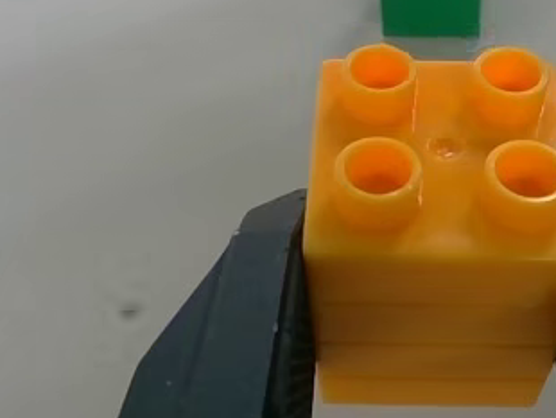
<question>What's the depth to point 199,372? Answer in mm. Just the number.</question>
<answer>66</answer>
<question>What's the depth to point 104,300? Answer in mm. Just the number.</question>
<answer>177</answer>
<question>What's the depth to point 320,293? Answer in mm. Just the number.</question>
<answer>82</answer>
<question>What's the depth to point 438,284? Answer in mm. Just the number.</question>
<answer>78</answer>
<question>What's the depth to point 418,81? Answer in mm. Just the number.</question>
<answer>93</answer>
